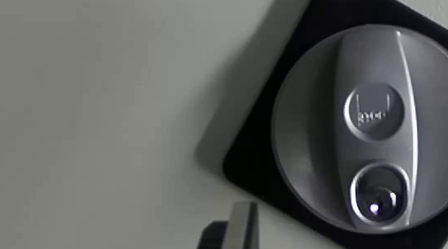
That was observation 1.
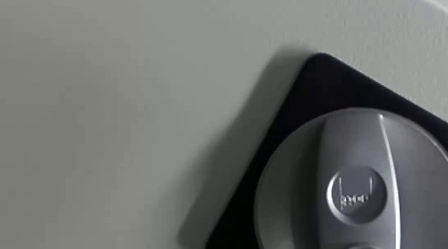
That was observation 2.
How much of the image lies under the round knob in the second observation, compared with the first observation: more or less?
less
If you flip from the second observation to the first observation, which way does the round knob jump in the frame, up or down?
up
